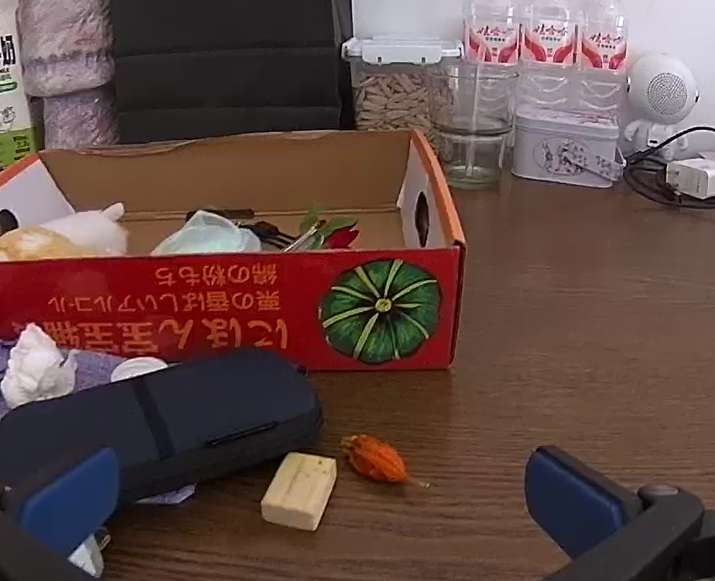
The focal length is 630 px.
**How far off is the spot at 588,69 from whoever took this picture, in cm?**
62.0

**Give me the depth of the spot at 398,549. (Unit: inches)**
8.8

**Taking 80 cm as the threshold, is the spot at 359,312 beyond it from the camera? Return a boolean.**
false

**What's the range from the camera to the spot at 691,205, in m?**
0.548

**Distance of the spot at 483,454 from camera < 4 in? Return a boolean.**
false

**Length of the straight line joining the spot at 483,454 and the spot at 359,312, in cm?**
9.0

